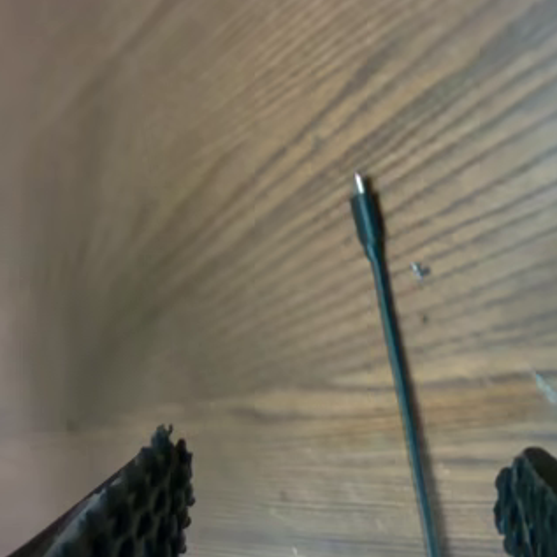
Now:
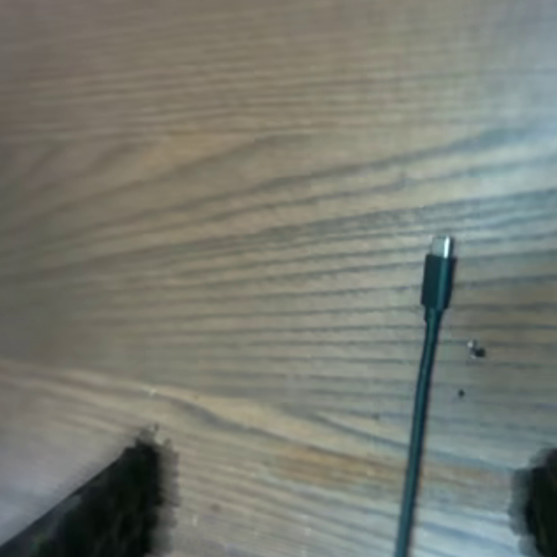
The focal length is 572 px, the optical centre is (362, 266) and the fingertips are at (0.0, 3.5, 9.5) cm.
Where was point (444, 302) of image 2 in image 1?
[377, 236]
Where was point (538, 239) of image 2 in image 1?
[433, 142]
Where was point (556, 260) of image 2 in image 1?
[454, 154]
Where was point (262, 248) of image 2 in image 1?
[247, 250]
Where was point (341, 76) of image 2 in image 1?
[251, 78]
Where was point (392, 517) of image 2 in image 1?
[408, 464]
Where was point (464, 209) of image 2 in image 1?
[369, 144]
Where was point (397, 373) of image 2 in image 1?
[372, 319]
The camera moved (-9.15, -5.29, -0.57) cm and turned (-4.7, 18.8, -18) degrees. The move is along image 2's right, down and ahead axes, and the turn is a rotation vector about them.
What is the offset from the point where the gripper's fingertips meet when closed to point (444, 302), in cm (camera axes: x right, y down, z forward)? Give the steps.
In image 1: (377, 236)
Lens distortion: small
Without the rotation = (377, 236) rotated by (4.7, -18.8, 18) degrees = (203, 163)
Shift in x = 203 − 444 = -241 px
Pixels from centre = 203 − 362 = -159 px
Depth = (focal length × move right − pixels from centre × move ahead) / shift = (572 × (-9.15) − (-159) × (-0.57)) / (-241) = (-5233.8 − 90.63) / (-241) = -5324.43 / (-241) = 22.1 cm
Right of the camera = (x − centre x) × depth / focal length = (444 − 362) × 22.1 / 572 = 3.2 cm
Down from the camera = (y − centre y) × depth / focal length = (302 − 266) × 22.1 / 572 = 1.4 cm
From the fingertips = (right, down, depth) − fingertips = (3.2, 1.4, 22.1) − (0.0, 3.5, 9.5) = (3.2, -2.1, 12.6) cm
Would the fingertips close on that exact spot? no
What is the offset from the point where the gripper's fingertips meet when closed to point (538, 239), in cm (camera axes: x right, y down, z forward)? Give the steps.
In image 1: (433, 142)
Lens distortion: small
Without the rotation = (433, 142) rotated by (4.7, -18.8, 18) degrees = (290, 91)
Shift in x = 290 − 538 = -248 px
Pixels from centre = 290 − 362 = -72 px
Depth = (focal length × move right − pixels from centre × move ahead) / shift = (572 × (-9.15) − (-72) × (-0.57)) / (-248) = (-5233.8 − 41.04) / (-248) = -5274.84 / (-248) = 21.3 cm
Right of the camera = (x − centre x) × depth / focal length = (538 − 362) × 21.3 / 572 = 6.6 cm
Down from the camera = (y − centre y) × depth / focal length = (239 − 266) × 21.3 / 572 = -1.0 cm
From the fingertips = (right, down, depth) − fingertips = (6.6, -1.0, 21.3) − (0.0, 3.5, 9.5) = (6.6, -4.5, 11.8) cm
Would the fingertips close on that exact spot? no
